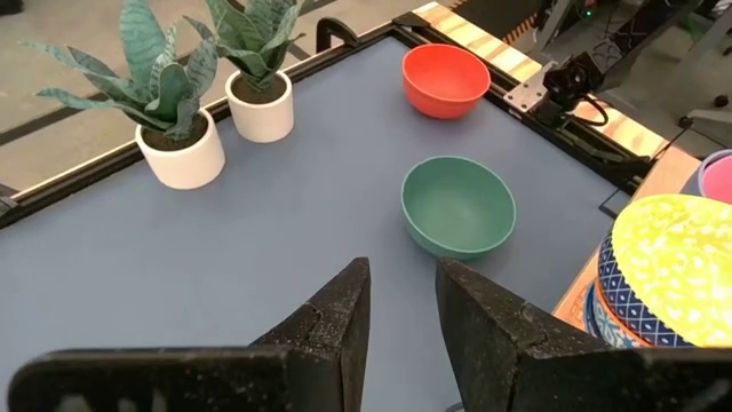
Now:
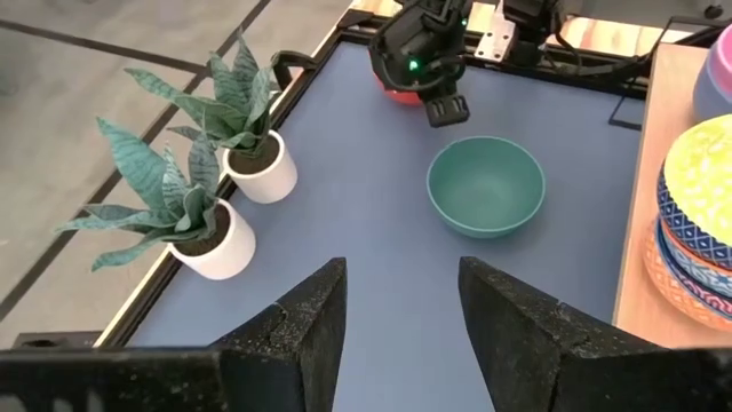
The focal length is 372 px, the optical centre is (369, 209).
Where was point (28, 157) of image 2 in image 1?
[61, 28]
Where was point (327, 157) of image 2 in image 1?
[327, 125]
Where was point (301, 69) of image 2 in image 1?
[342, 41]
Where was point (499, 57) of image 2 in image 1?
[525, 108]
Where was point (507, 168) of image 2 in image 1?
[486, 202]
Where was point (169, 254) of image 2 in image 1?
[134, 144]
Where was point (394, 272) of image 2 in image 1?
[337, 251]
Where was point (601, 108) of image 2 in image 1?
[596, 191]
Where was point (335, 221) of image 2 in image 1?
[306, 182]
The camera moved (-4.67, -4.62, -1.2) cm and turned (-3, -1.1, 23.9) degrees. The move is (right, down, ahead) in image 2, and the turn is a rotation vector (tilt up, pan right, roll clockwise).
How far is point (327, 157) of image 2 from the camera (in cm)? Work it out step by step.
Same point in image 1: (327, 125)
Lens distortion: small
With the camera's turn undone = (327, 125) rotated by (3, 1.1, -23.9) degrees = (299, 128)
Shift in y = 128 − 157 = -29 px
Pixels from centre = 128 − 209 = -81 px
Depth = (focal length × move down − pixels from centre × move ahead) ÷ shift = (372 × (-4.62) − (-81) × (-1.2)) ÷ (-29) = (-1718.64 − 97.2) ÷ (-29) = -1815.84 ÷ (-29) = 62.6 cm
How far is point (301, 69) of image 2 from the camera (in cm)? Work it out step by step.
Same point in image 1: (342, 41)
Lens distortion: small
With the camera's turn undone = (342, 41) rotated by (3, 1.1, -23.9) degrees = (277, 43)
Shift in y = 43 − 69 = -26 px
Pixels from centre = 43 − 209 = -166 px
Depth = (focal length × move down − pixels from centre × move ahead) ÷ shift = (372 × (-4.62) − (-166) × (-1.2)) ÷ (-26) = (-1718.64 − 199.2) ÷ (-26) = -1917.84 ÷ (-26) = 73.8 cm
